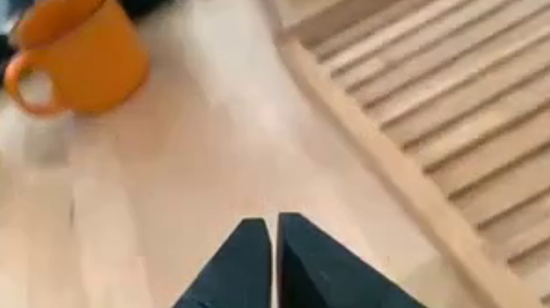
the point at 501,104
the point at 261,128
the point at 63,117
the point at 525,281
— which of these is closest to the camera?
the point at 525,281

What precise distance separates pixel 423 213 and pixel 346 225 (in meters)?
0.049

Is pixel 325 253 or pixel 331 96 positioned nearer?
pixel 325 253

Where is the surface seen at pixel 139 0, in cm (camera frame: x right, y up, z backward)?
(-15.8, 17.7, -67.8)

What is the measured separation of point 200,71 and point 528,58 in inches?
10.87

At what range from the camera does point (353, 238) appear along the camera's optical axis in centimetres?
37.3

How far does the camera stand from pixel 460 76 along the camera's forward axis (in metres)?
0.434

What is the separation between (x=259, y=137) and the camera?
18.31 inches

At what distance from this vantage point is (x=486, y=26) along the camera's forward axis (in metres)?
0.459

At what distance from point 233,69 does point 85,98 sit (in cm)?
14.6

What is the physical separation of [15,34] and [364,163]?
34.4cm

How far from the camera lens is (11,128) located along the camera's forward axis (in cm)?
61.0

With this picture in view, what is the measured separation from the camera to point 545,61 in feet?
1.361

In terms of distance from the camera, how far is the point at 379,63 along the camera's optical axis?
1.548ft

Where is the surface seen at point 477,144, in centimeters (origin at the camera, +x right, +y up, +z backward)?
(12.4, 0.6, -38.7)

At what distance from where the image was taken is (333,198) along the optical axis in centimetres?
39.9

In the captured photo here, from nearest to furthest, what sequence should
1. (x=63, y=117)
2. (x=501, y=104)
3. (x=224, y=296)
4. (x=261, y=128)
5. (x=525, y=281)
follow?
(x=224, y=296) → (x=525, y=281) → (x=501, y=104) → (x=261, y=128) → (x=63, y=117)

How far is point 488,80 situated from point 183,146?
23.3 centimetres

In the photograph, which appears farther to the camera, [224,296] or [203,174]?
[203,174]

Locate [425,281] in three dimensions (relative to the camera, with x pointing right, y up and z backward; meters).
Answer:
(0.081, -0.070, -0.339)

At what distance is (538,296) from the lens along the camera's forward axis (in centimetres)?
30.8

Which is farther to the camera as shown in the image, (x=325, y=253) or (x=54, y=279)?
(x=54, y=279)

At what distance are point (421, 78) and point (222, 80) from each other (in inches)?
6.94
